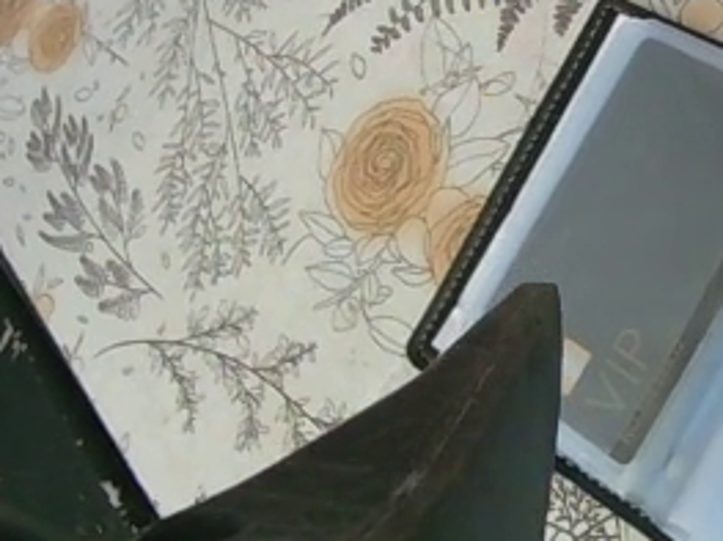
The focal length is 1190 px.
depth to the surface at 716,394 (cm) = 24
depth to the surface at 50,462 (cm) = 39
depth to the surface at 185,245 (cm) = 38
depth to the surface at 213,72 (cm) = 39
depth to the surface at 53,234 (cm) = 42
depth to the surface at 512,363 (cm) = 11
